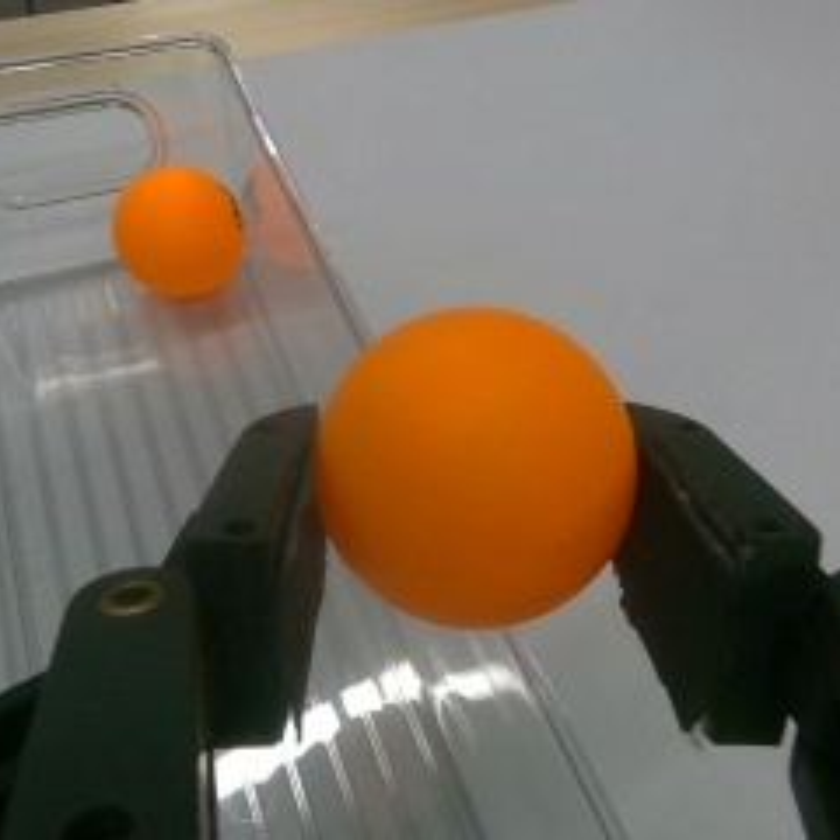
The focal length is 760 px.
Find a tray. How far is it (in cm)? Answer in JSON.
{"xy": [47, 393], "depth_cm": 23.1}
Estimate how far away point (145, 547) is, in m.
0.206
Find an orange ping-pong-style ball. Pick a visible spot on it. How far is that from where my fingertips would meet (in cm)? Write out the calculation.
Where the fingertips would meet: pixel (461, 470), depth: about 11.4 cm
Orange ping-pong-style ball: pixel (474, 460), depth: about 7.1 cm
Forward = object depth - fingertip depth = 7.1 - 11.4 = -4.3 cm
Right of the fingertips: about -0.2 cm
Down from the fingertips: about -0.4 cm
Distance = sqrt(forward^2 + right^2 + down^2) = sqrt((-4.3)^2 + (-0.2)^2 + (-0.4)^2) = 4.3 cm
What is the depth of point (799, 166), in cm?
32.1
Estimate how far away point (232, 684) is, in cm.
7.4
